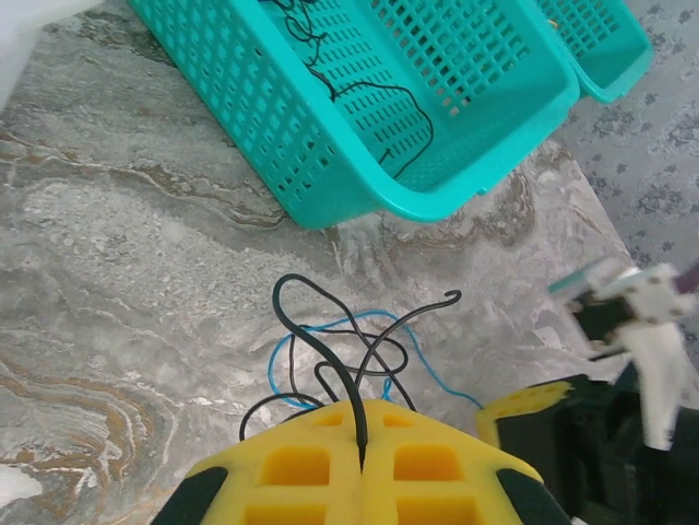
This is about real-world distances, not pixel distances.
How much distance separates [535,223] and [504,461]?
391mm

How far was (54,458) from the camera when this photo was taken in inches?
6.57

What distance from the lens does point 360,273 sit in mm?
281

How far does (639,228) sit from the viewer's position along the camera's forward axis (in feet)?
1.843

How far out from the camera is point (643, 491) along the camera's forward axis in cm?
17.6

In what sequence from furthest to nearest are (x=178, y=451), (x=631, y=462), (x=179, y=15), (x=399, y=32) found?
(x=399, y=32) > (x=179, y=15) > (x=178, y=451) > (x=631, y=462)

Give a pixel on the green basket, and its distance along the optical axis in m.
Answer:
(329, 164), 0.195 m

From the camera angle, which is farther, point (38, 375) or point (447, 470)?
point (38, 375)

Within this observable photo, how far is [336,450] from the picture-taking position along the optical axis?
0.227 ft

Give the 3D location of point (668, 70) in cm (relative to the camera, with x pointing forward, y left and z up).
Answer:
(49.4, -36.6, 22.4)

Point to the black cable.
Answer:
(348, 389)

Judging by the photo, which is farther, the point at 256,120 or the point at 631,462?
the point at 256,120

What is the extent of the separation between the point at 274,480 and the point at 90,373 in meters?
0.155

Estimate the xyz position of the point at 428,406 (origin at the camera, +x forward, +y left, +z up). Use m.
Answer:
(0.272, -0.047, -0.091)

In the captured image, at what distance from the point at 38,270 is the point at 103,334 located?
0.039 metres

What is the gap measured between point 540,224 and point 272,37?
340 mm

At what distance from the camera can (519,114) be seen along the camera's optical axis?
0.291 metres

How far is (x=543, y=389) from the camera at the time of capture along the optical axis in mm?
247

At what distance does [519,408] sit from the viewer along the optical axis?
23.3cm
